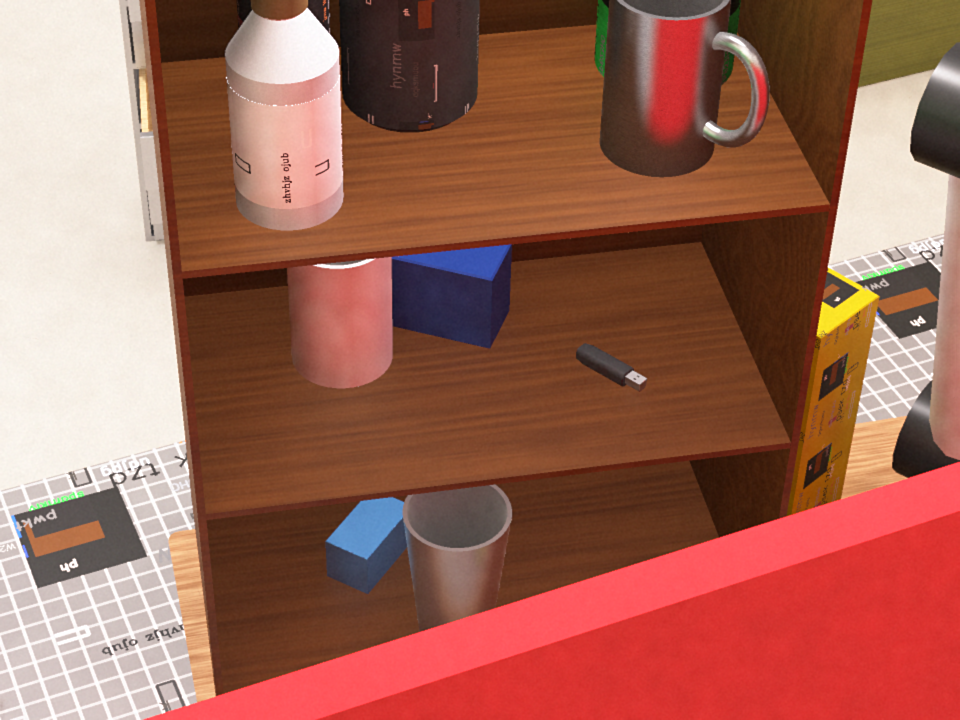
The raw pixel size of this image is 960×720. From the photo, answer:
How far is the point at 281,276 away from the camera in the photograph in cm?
138.9

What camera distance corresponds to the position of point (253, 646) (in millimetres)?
1395

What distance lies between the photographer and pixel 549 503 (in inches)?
59.25

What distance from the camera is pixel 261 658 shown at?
138.7 cm

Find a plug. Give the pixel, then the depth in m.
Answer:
[610, 367], 1.321 m

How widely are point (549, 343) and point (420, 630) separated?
0.220 meters

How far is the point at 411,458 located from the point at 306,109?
0.272m

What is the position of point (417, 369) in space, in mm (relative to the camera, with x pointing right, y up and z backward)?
(-41, -6, -1332)

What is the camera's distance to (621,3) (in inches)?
44.21

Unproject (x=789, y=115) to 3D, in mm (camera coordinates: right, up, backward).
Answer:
(185, 146, -1217)

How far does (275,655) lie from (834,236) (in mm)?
1627

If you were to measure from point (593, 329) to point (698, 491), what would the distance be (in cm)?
21.1

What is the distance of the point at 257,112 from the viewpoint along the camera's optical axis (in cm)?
108.6

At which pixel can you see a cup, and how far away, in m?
(456, 570), 1.324 m

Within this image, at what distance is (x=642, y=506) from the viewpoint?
1504 mm

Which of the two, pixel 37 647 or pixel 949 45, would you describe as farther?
pixel 949 45

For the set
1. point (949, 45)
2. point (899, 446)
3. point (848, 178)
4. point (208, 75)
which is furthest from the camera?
point (949, 45)

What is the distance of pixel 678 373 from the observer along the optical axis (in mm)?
1334

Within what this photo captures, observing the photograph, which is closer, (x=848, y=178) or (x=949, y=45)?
(x=848, y=178)
